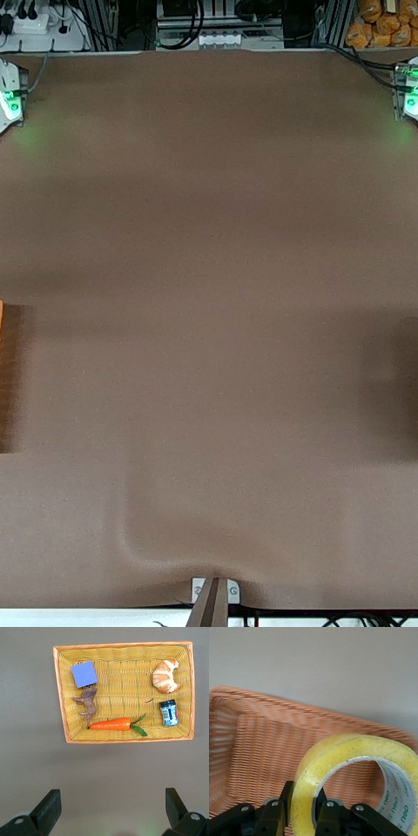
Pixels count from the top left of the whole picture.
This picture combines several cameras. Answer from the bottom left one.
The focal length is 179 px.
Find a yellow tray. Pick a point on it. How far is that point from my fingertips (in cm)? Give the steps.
Where the fingertips would meet: pixel (114, 791), depth: about 16.4 cm
Yellow tray: pixel (62, 689), depth: about 51.8 cm
Forward = object depth - fingertip depth = 51.8 - 16.4 = 35.4 cm
Right of the fingertips: about -17.3 cm
Down from the fingertips: about -16.7 cm
Distance = sqrt(forward^2 + right^2 + down^2) = sqrt(35.4^2 + (-17.3)^2 + (-16.7)^2) = 42.8 cm
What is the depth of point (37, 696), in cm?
57.6
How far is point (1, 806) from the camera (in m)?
0.636
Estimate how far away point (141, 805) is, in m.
0.635
